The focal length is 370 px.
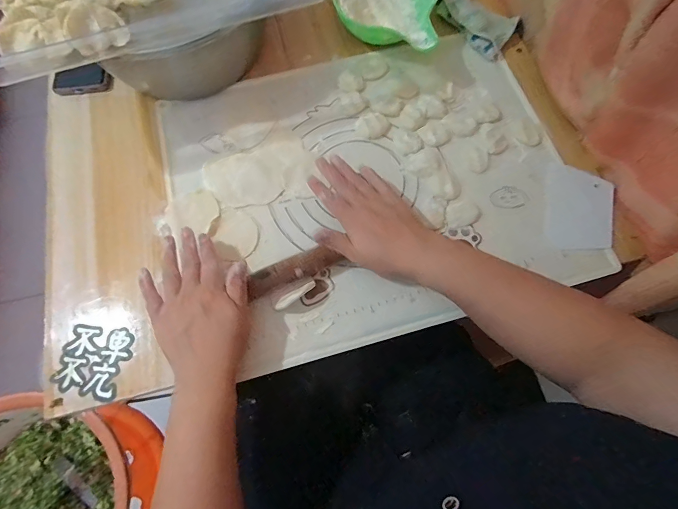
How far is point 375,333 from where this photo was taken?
416 mm

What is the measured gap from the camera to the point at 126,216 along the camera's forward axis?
0.467 m

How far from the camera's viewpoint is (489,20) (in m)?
0.570

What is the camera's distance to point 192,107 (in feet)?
1.735

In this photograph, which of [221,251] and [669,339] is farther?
[221,251]

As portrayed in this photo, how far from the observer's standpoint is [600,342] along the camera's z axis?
1.055 feet

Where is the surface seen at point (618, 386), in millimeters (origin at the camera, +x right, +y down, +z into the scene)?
(233, 110, 312)

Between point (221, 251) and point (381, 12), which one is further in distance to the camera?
point (381, 12)

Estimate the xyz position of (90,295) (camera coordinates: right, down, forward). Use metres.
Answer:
(-0.292, 0.048, 0.440)

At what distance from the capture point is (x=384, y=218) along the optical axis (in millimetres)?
405

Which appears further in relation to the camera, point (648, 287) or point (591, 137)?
point (591, 137)

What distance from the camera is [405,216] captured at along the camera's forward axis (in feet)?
1.333

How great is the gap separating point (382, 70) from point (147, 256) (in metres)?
0.409

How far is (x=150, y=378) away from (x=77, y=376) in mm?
79

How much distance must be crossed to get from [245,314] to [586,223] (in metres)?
0.419

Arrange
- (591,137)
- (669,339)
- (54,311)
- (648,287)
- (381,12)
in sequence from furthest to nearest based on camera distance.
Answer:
1. (381,12)
2. (591,137)
3. (54,311)
4. (648,287)
5. (669,339)

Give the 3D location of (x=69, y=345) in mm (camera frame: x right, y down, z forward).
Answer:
(-304, 102, 421)

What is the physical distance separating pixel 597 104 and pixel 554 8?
0.497ft

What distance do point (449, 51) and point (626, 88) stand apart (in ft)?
0.786

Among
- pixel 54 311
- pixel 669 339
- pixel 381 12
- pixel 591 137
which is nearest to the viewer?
pixel 669 339

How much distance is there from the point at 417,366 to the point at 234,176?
0.333 metres

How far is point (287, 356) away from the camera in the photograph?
407 mm

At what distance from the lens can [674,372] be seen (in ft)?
0.968
